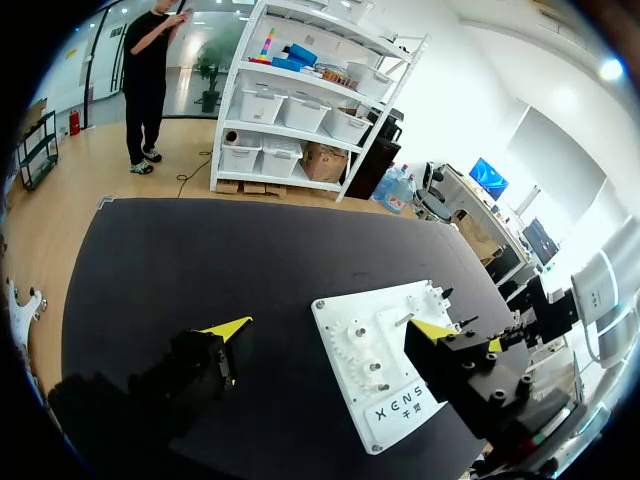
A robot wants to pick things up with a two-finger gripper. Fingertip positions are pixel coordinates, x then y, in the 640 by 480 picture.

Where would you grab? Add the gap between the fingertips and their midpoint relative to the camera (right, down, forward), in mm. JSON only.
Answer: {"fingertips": [[432, 285], [447, 310]], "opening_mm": 67, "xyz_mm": [243, 118, 407]}

